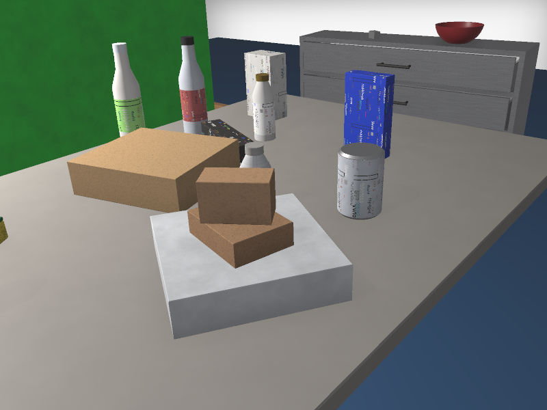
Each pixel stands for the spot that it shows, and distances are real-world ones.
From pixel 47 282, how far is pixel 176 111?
1.119m

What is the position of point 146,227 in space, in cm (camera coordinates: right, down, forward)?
(-20.7, 3.7, 86.8)

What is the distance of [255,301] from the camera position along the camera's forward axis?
0.625m

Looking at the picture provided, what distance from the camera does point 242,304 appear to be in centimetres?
62.1

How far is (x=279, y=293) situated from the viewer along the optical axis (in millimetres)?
631

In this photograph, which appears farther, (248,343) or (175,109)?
(175,109)

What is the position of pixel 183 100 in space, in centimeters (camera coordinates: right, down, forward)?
(-21.2, -24.7, 124.9)

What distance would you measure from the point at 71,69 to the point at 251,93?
1.652 ft

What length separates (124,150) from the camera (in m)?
1.013

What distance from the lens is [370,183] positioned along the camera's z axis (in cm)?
83.5

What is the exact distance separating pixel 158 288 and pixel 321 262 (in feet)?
0.735

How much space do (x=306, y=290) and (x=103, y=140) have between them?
1133 millimetres

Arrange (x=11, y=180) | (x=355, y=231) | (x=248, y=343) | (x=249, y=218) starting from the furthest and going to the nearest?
(x=11, y=180) → (x=355, y=231) → (x=249, y=218) → (x=248, y=343)

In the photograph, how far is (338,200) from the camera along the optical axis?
0.877 m

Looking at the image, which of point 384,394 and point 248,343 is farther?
point 384,394

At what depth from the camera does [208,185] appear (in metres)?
0.656

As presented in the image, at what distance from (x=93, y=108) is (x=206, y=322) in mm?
1101

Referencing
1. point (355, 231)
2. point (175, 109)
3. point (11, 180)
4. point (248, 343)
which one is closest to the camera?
point (248, 343)

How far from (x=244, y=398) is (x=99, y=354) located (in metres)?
0.181

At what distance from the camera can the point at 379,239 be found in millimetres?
806

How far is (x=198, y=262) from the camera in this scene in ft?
2.177

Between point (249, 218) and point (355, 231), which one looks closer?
point (249, 218)

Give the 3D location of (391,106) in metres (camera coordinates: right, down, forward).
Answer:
(0.238, -0.199, 1.070)
